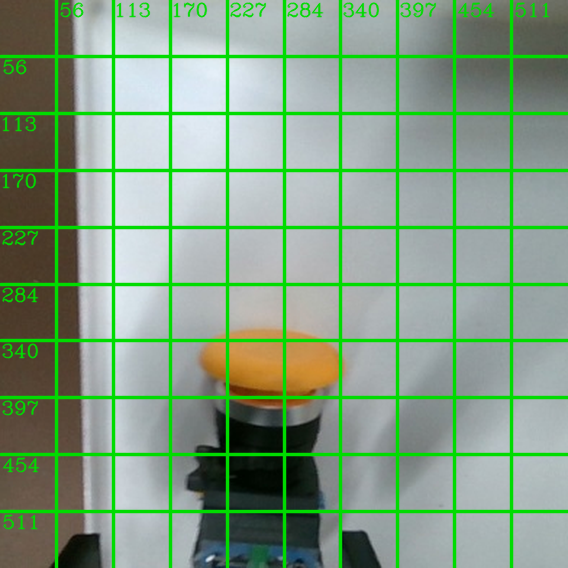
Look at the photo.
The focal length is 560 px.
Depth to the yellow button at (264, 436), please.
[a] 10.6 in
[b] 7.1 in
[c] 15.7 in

[b]

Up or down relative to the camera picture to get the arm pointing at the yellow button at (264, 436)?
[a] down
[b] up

[b]

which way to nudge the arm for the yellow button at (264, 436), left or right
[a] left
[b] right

[b]

